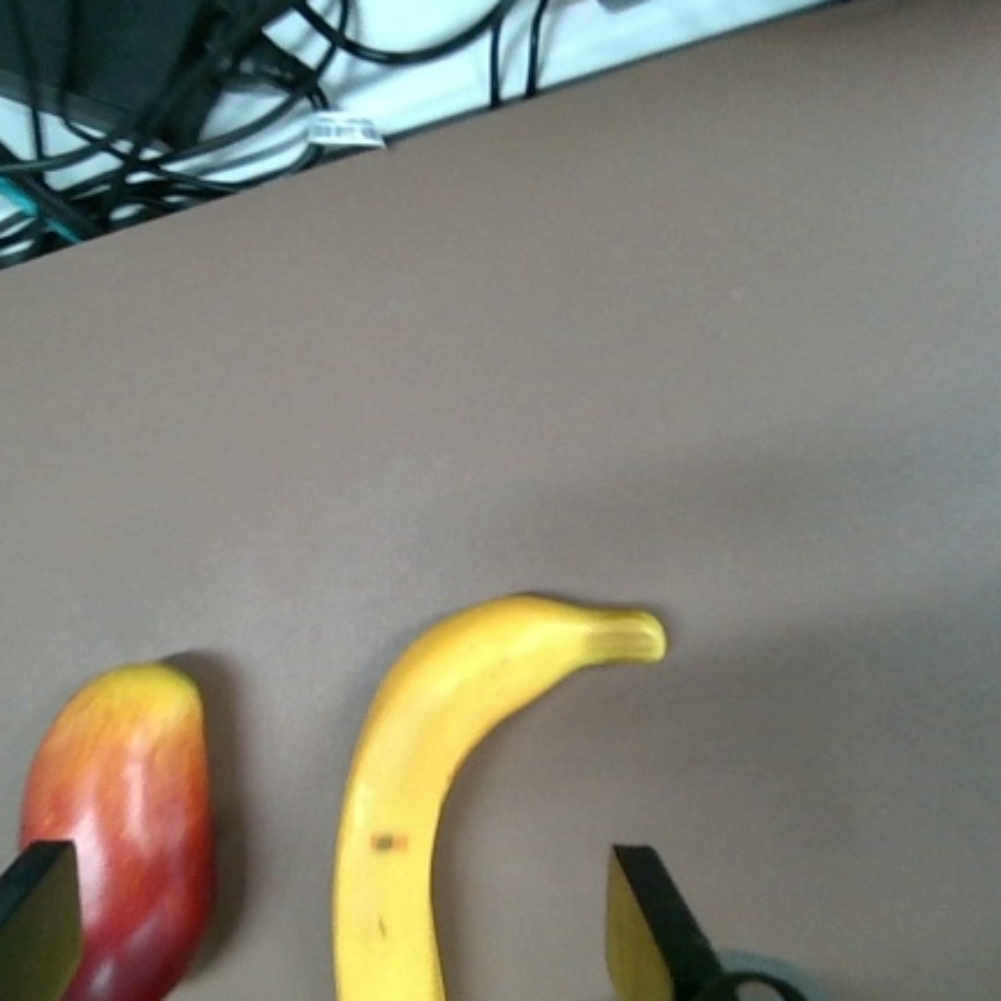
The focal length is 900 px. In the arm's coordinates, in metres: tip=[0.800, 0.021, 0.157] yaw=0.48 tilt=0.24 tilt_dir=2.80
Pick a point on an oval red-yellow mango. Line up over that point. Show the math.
Oval red-yellow mango: at (128, 833)
Where the gripper would land: (429, 782)
Error right in the picture ≈ -0.095 m
Error up in the picture ≈ -0.015 m
Picture right, in the arm's axes = (cos(yaw), sin(yaw)) = (cos(0.48), sin(0.48)) = (0.887, 0.462)
Picture up, in the arm's axes = (-sin(yaw), cos(yaw)) = (-0.462, 0.887)
Move = error right × picture right + error up × picture up = -0.095 × (0.887, 0.462) + (-0.015) × (-0.462, 0.887) = (-0.077, -0.057) m
New position = tip + move = (0.800, 0.021) + (-0.077, -0.057) = (0.723, -0.036) m
Length of the move = √((-0.077)² + (-0.057)²) = 0.096 m
Lined up before the move (within 0.02 m)? 0.096 ≥ 0.02, so no
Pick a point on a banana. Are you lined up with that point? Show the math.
Banana: at (404, 846)
Where the gripper would land: (429, 782)
Error right in the picture ≈ -0.008 m
Error up in the picture ≈ -0.020 m
Picture right, in the arm's axes = (cos(yaw), sin(yaw)) = (cos(0.48), sin(0.48)) = (0.887, 0.462)
Picture up, in the arm's axes = (-sin(yaw), cos(yaw)) = (-0.462, 0.887)
Move = error right × picture right + error up × picture up = -0.008 × (0.887, 0.462) + (-0.020) × (-0.462, 0.887) = (0.002, -0.021) m
New position = tip + move = (0.800, 0.021) + (0.002, -0.021) = (0.802, 0.000) m
Length of the move = √(0.002² + (-0.021)²) = 0.021 m
Lined up (within 0.02 m)? 0.021 ≥ 0.02, so no
